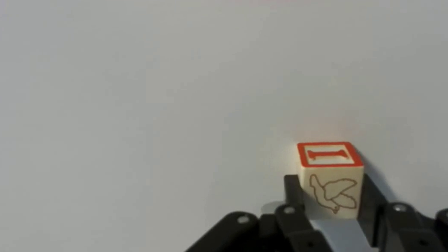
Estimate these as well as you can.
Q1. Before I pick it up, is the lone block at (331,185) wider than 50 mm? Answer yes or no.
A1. no

